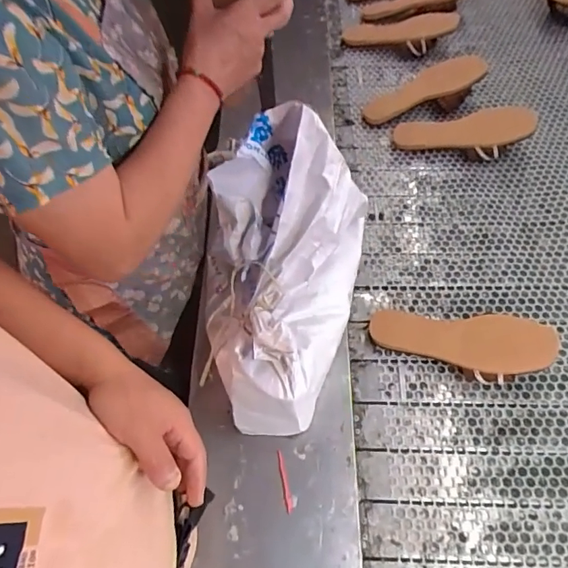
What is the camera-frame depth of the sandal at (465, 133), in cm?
91.5
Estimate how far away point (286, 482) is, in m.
0.613
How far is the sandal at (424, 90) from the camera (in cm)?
98.0
